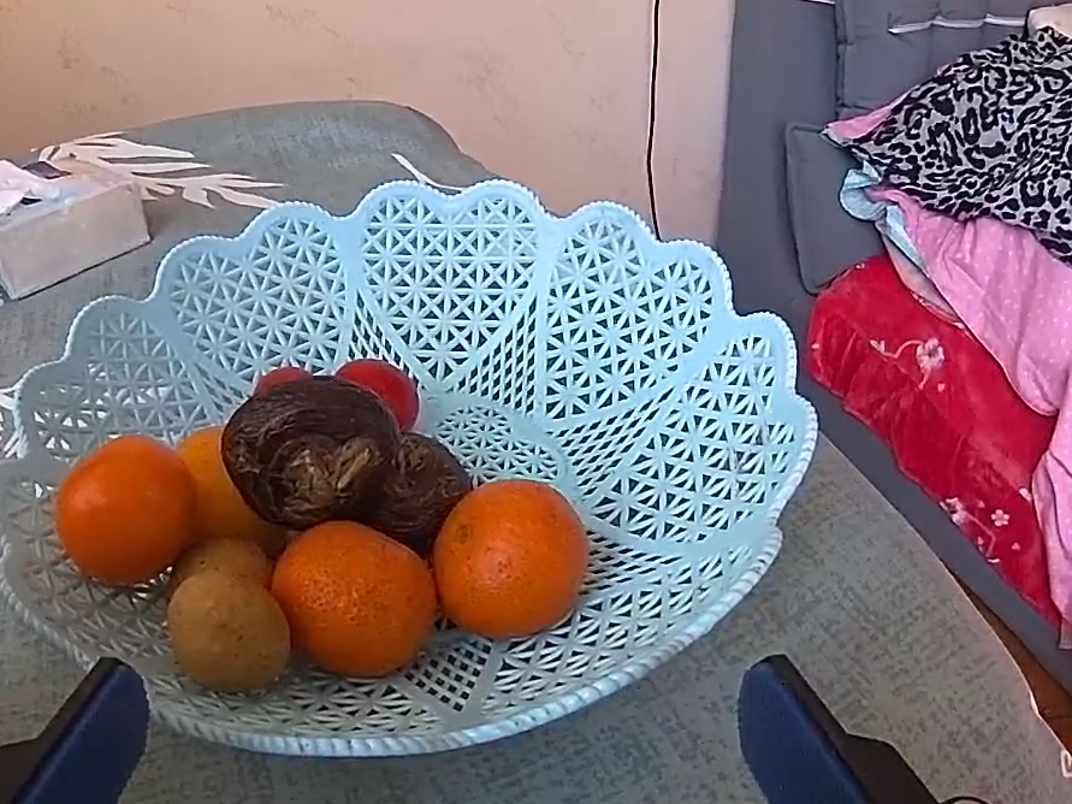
[request] Suppose the picture is drawn on a screen starting at its bottom row. Which shows up first, the dark fruit located at (313, 449) or the orange located at (360, 596)?
[reply] the orange
[request] When handing tools across in bottom-to-top image order, which of the orange located at (360, 596) or the dark fruit located at (313, 449) passes over last?
[reply] the dark fruit
[request] After a pan to centre the dark fruit located at (313, 449) that goes twice as far as needed, on which side of centre does the dark fruit located at (313, 449) end up, right or left?
[reply] right
